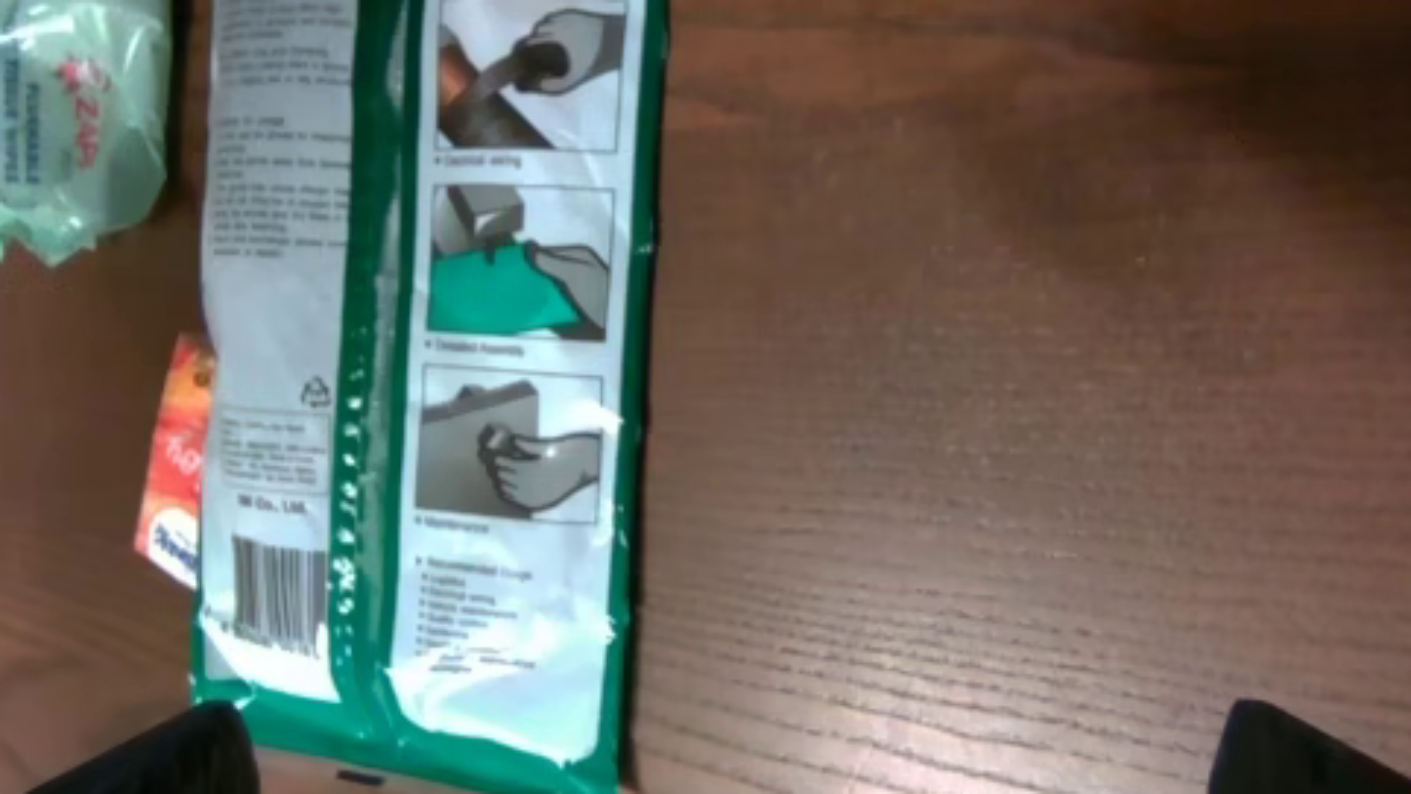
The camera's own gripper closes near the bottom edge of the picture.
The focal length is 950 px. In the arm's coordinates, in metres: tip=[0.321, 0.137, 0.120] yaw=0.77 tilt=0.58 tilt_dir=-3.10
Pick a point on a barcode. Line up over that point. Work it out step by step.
Barcode: pixel (276, 572)
Going straight down, the gripper lands at: (980, 571)
Offset right in the picture ~ -0.187 m
Offset up in the picture ~ -0.012 m
Picture right, in the arm's axes = (cos(yaw), sin(yaw)) = (cos(0.77), sin(0.77)) = (0.718, 0.696)
Picture up, in the arm's axes = (-sin(yaw), cos(yaw)) = (-0.696, 0.718)
Move = offset right * picture right + offset up * picture up = -0.187 * (0.718, 0.696) + (-0.012) * (-0.696, 0.718) = (-0.126, -0.139) m
Goal = tip + move = (0.321, 0.137) + (-0.126, -0.139) = (0.195, -0.002) m
Distance to move = sqrt((-0.126)**2 + (-0.139)**2) = 0.188 m
Lined up before the move (within 0.02 m)? 0.188 >= 0.02, so no
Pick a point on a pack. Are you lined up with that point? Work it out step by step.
Pack: pixel (440, 48)
Going straight down, the gripper lands at: (980, 571)
Offset right in the picture ~ -0.136 m
Offset up in the picture ~ 0.127 m
Picture right, in the arm's axes = (cos(yaw), sin(yaw)) = (cos(0.77), sin(0.77)) = (0.718, 0.696)
Picture up, in the arm's axes = (-sin(yaw), cos(yaw)) = (-0.696, 0.718)
Move = offset right * picture right + offset up * picture up = -0.136 * (0.718, 0.696) + 0.127 * (-0.696, 0.718) = (-0.186, -0.003) m
Goal = tip + move = (0.321, 0.137) + (-0.186, -0.003) = (0.135, 0.134) m
Distance to move = sqrt((-0.186)**2 + (-0.003)**2) = 0.186 m
Lined up (within 0.02 m)? 0.186 >= 0.02, so no
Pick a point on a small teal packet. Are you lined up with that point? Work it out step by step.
Small teal packet: pixel (68, 36)
Going straight down, the gripper lands at: (980, 571)
Offset right in the picture ~ -0.286 m
Offset up in the picture ~ 0.152 m
Picture right, in the arm's axes = (cos(yaw), sin(yaw)) = (cos(0.77), sin(0.77)) = (0.718, 0.696)
Picture up, in the arm's axes = (-sin(yaw), cos(yaw)) = (-0.696, 0.718)
Move = offset right * picture right + offset up * picture up = -0.286 * (0.718, 0.696) + 0.152 * (-0.696, 0.718) = (-0.311, -0.090) m
Goal = tip + move = (0.321, 0.137) + (-0.311, -0.090) = (0.010, 0.047) m
Distance to move = sqrt((-0.311)**2 + (-0.090)**2) = 0.324 m
Lined up (within 0.02 m)? 0.324 >= 0.02, so no
